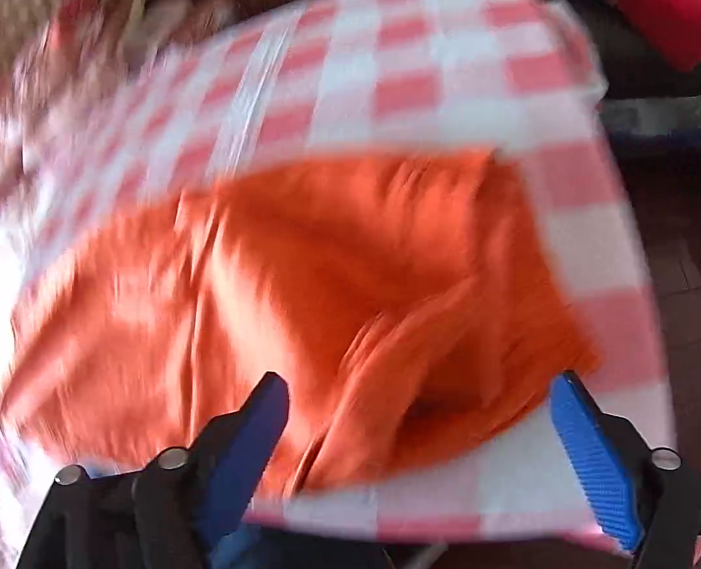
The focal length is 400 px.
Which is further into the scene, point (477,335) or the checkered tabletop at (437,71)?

I think the checkered tabletop at (437,71).

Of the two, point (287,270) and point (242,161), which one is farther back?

I'd go with point (242,161).

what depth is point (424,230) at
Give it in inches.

Roughly 8.2 in from the viewpoint.

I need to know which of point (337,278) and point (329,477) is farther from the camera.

point (337,278)

